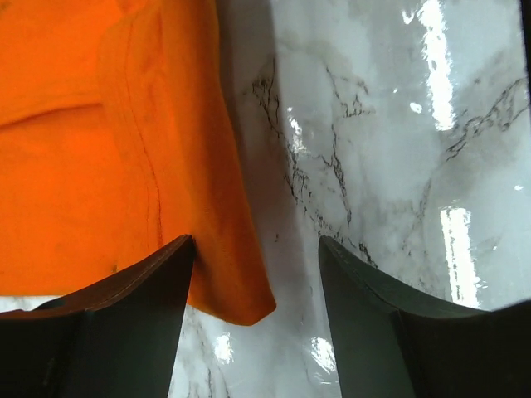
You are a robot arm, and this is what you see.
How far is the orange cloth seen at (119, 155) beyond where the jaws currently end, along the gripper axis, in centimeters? It's 5.5cm.
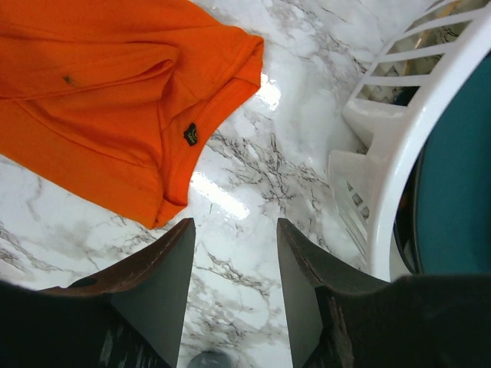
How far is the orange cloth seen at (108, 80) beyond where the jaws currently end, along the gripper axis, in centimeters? It's 16.3cm.
